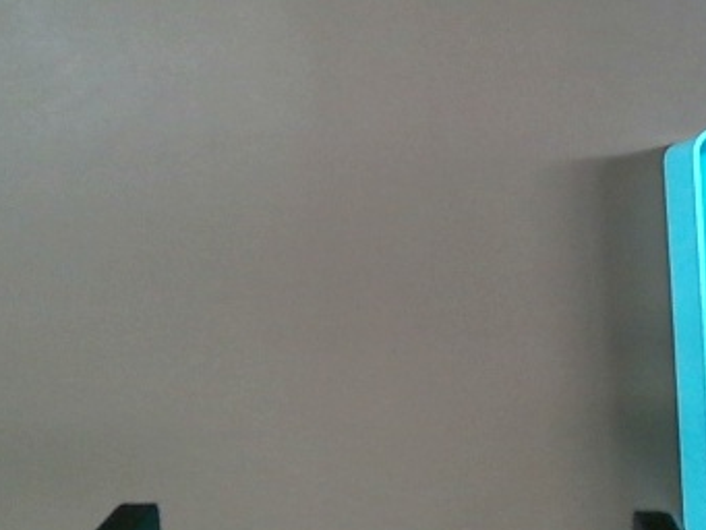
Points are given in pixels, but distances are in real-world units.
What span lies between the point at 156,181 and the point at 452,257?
221 millimetres

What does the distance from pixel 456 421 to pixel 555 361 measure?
87mm

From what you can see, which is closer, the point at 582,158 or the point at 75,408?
the point at 582,158

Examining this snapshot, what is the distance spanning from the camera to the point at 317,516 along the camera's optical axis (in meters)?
0.622

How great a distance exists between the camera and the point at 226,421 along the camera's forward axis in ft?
2.031

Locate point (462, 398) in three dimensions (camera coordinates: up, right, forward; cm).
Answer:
(-9.9, 8.3, 59.8)

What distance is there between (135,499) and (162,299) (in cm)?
15.6

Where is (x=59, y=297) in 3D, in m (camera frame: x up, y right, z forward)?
(-0.023, -0.213, 0.619)

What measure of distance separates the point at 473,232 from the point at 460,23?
15.0 centimetres

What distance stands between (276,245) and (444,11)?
0.207 metres

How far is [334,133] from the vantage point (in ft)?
1.904

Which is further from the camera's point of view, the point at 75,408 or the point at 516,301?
the point at 75,408

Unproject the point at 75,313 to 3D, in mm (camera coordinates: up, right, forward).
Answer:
(-35, -201, 619)

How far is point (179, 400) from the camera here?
2.036 feet

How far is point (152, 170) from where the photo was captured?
59.8 cm

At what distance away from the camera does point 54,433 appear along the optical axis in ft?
2.081

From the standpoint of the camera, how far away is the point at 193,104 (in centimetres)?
58.8

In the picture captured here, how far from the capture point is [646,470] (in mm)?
591

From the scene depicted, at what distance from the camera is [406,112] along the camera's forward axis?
57.3cm

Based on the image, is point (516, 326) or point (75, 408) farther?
point (75, 408)

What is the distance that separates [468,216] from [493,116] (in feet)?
0.243
